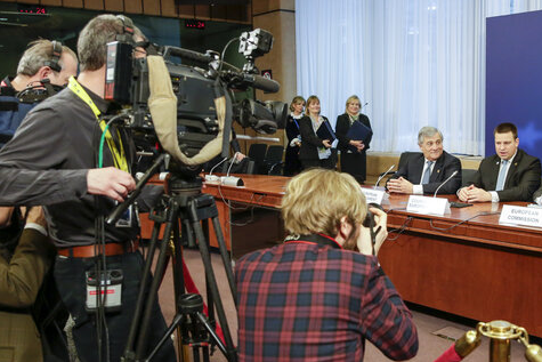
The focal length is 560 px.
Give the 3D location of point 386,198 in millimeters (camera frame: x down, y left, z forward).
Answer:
(106, -714, 3402)

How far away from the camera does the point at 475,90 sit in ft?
18.0

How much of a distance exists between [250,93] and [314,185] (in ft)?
23.8

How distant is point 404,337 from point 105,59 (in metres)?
1.07

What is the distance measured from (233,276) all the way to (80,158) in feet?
1.68

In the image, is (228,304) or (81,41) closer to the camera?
(81,41)

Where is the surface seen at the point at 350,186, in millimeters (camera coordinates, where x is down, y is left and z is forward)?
(13, -176, 1217)

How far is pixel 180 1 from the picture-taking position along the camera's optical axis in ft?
24.8

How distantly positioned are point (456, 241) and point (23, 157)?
2.21 metres

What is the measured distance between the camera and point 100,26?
153 centimetres

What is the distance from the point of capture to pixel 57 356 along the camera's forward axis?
74.2 inches

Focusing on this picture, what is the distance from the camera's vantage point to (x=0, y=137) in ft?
7.49

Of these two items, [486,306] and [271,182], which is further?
[271,182]

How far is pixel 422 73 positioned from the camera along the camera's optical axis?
19.7 feet

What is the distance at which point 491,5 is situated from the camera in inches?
209

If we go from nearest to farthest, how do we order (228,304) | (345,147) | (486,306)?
1. (486,306)
2. (228,304)
3. (345,147)

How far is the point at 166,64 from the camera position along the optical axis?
145 cm

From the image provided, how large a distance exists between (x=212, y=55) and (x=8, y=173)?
0.61m

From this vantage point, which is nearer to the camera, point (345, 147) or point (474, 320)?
point (474, 320)

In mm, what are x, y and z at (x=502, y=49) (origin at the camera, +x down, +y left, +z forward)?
(-1181, -2081, 4889)

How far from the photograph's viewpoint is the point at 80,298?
1.59 metres

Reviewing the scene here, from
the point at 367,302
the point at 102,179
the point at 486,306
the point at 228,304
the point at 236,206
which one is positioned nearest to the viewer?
the point at 367,302

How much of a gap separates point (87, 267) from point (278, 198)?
249cm
